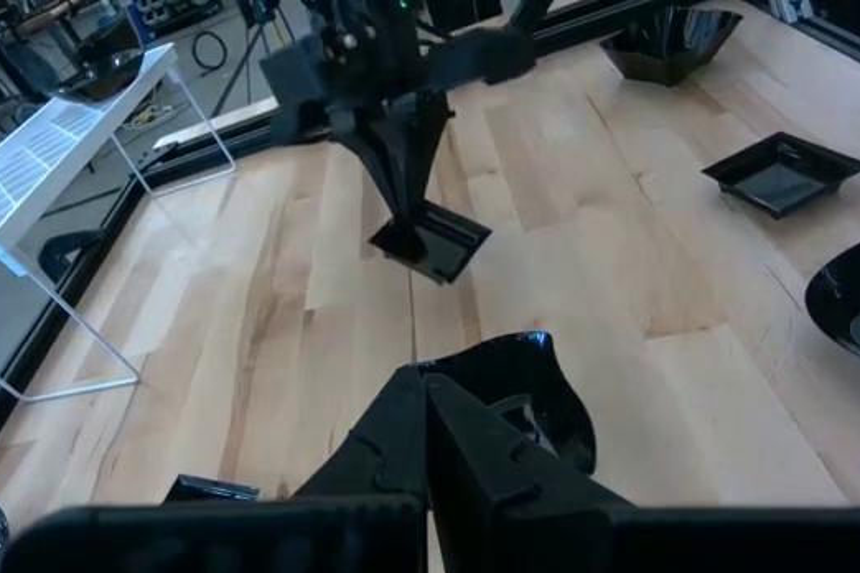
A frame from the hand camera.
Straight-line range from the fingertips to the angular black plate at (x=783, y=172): 368 millimetres.
